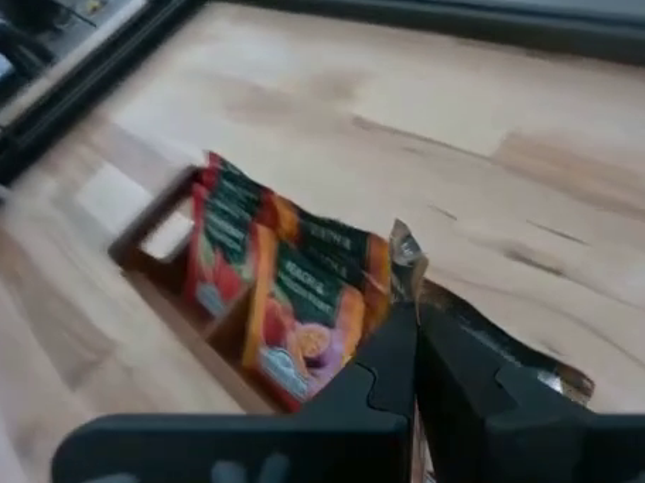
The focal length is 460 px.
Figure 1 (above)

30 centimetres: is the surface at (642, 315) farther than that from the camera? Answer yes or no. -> No.
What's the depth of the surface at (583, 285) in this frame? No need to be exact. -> Maybe 20 centimetres.
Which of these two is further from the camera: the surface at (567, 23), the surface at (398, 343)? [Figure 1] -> That's the surface at (567, 23).
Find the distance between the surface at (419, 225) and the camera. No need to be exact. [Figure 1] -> Its depth is about 26 centimetres.
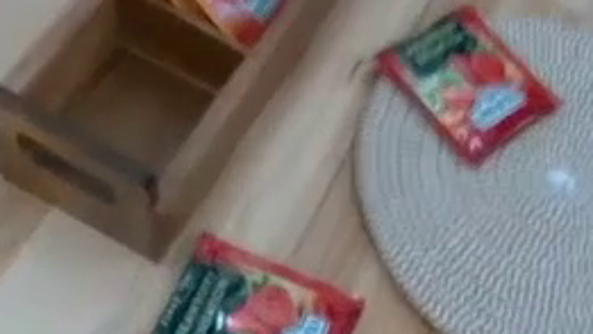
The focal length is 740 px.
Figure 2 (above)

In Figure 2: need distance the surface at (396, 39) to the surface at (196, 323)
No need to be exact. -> ~18 centimetres
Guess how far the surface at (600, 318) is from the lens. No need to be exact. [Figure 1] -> Looks like 19 centimetres.
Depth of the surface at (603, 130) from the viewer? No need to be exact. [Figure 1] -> I'd say 24 centimetres.
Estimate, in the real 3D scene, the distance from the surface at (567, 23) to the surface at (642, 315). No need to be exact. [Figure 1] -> Just about 19 centimetres.
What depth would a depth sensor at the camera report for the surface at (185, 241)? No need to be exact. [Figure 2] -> Estimated at 31 centimetres.
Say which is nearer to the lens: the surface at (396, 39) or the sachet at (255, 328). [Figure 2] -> It's the sachet at (255, 328).
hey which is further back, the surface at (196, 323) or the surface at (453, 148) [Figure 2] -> the surface at (453, 148)
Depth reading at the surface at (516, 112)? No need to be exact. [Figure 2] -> I'd say 36 centimetres.
